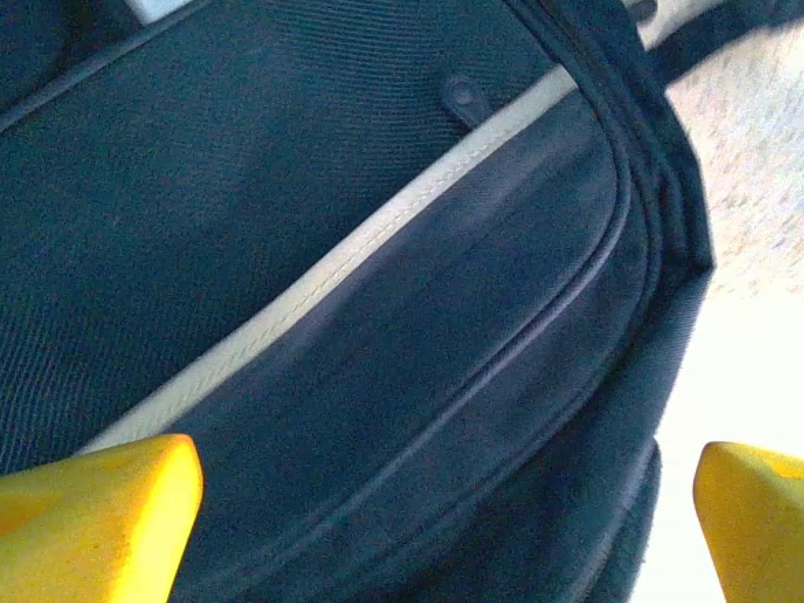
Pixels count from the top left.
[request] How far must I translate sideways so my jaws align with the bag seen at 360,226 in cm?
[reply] Left: 2.6 cm.
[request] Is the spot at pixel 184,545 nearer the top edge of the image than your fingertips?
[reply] No.
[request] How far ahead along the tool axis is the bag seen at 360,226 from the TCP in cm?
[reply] 8.1 cm.
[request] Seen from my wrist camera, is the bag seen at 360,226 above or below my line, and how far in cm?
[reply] Up: 1.2 cm.
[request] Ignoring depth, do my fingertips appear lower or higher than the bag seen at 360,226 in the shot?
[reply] Lower.
